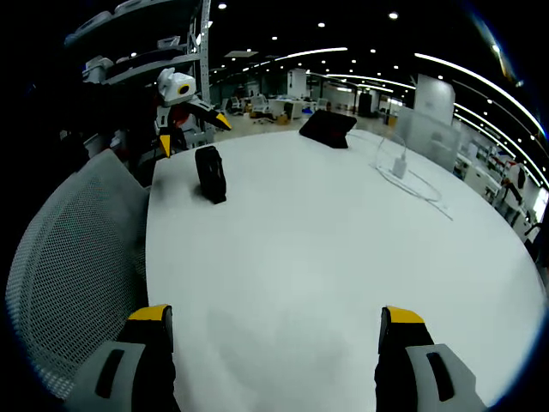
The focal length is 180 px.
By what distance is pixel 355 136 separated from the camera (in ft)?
2.530

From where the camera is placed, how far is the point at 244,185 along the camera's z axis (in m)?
0.352

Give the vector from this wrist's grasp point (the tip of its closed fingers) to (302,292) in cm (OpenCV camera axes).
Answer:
(2.4, 1.8, 5.8)

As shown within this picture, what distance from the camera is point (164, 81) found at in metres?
0.236

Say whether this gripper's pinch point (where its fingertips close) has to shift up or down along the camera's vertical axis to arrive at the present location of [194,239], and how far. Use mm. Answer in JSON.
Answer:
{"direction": "up", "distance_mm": 31}

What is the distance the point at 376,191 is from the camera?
0.352 m

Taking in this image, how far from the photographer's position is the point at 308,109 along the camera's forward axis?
4.128 m

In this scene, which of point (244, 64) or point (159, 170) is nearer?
point (159, 170)

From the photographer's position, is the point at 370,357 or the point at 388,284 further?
the point at 388,284

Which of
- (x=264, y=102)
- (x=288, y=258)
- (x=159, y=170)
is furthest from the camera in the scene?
(x=264, y=102)

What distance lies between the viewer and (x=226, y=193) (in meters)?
0.331

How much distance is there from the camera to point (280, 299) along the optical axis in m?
0.178

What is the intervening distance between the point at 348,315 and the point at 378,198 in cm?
26.1

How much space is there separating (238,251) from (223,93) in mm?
5823

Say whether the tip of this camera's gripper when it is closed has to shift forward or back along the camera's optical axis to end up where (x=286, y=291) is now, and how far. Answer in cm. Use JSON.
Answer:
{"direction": "forward", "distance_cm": 5.9}

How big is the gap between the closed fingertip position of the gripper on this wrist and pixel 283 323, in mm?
52

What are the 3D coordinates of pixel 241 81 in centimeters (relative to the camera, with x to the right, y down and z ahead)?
(-107.4, -424.0, 442.3)

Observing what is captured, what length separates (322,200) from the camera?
318 mm

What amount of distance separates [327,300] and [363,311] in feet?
0.142

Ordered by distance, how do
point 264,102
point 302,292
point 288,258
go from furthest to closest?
1. point 264,102
2. point 288,258
3. point 302,292

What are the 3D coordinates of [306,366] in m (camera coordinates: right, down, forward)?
(0.028, 0.133, 0.122)

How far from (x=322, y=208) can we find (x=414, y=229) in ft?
0.597

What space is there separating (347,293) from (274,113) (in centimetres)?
438.1

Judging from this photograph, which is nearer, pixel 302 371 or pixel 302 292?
pixel 302 371

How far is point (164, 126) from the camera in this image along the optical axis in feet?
0.922

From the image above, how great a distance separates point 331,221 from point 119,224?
13.66 inches

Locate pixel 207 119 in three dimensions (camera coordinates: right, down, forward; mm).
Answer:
(-151, -216, 337)
